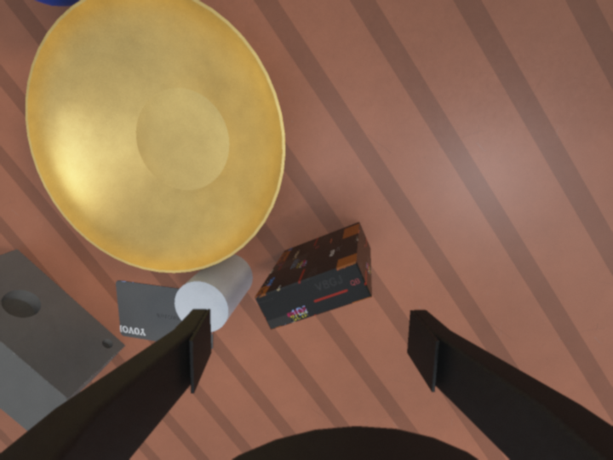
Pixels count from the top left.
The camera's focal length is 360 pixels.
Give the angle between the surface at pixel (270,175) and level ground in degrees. 45 degrees
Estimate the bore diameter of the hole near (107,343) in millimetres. 9 mm
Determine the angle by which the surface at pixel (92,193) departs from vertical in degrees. 49 degrees
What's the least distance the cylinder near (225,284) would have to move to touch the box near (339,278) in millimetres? 32 mm
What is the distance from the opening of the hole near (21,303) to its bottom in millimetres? 12 mm
